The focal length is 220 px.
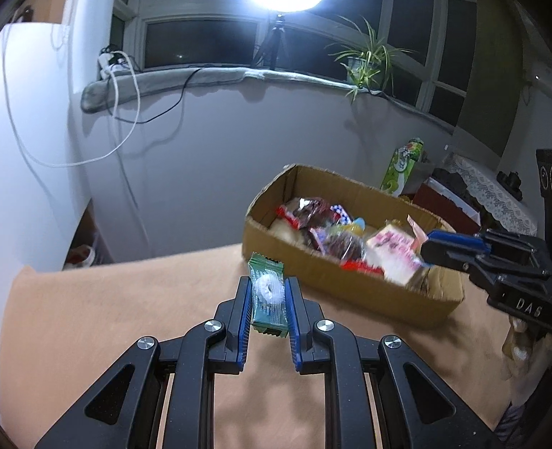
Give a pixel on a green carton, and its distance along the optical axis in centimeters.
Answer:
(402, 167), 78.1 centimeters

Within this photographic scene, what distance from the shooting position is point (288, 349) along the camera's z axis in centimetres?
18.0

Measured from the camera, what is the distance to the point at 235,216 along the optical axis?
0.732 metres

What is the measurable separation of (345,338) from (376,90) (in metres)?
0.800

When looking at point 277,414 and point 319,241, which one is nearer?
point 277,414

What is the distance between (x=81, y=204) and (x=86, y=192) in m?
0.053

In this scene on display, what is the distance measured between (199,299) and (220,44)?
132.3 centimetres

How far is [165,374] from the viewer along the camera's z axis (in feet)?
0.199

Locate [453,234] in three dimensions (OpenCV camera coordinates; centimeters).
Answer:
(14.9, 0.8, 14.1)

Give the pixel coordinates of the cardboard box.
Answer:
[345,293]

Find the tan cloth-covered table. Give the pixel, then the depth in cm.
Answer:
(111, 310), 16.7 cm

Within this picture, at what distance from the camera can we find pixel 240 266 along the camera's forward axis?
0.805 feet

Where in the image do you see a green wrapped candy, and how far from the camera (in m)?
(268, 293), 0.107 m

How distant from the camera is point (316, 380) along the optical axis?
15.9 cm

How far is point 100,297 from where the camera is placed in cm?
17.4

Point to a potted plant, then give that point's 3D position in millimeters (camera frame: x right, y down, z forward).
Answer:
[367,66], at (268, -455, 482)

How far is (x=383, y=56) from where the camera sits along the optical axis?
49.7 cm

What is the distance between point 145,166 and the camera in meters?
0.516

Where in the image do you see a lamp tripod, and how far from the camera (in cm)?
(273, 37), 47.3 cm

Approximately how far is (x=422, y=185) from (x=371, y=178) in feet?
0.744

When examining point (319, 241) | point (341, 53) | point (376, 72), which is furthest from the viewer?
point (341, 53)

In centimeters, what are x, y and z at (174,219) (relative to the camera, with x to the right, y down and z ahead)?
(-32.3, -1.6, 65.6)

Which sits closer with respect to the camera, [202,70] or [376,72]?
[202,70]
